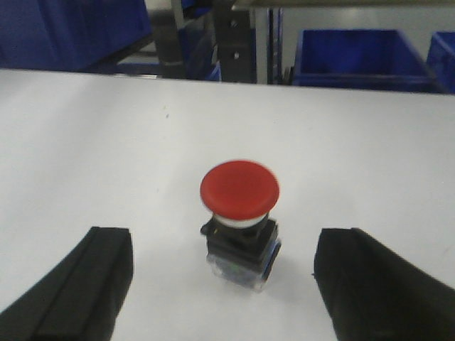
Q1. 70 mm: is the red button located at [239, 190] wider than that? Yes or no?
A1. no

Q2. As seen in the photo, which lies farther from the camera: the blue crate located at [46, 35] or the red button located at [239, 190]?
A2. the blue crate

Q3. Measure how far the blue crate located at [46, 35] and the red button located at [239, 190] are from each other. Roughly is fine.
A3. around 471 mm

